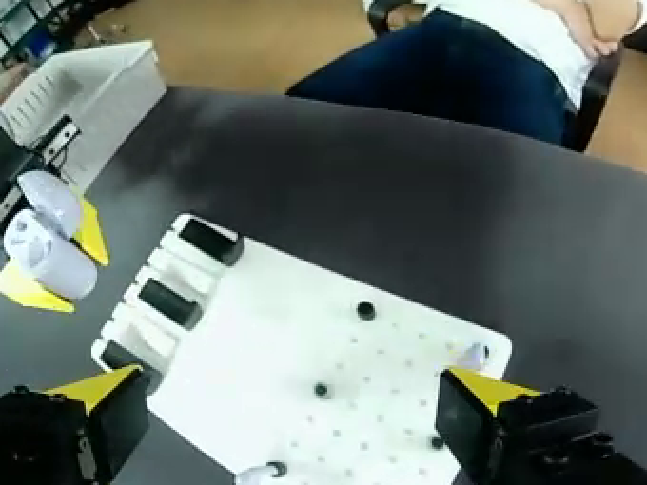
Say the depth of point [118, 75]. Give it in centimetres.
41.8 centimetres.
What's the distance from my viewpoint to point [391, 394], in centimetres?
Close to 23.9 centimetres.
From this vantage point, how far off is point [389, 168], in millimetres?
The camera is 338 millimetres from point [389, 168].
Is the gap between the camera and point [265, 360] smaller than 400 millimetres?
Yes
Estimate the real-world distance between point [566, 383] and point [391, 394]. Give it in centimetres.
Close to 11.7 centimetres.
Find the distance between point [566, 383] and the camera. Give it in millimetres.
Point [566, 383] sits about 216 millimetres away.
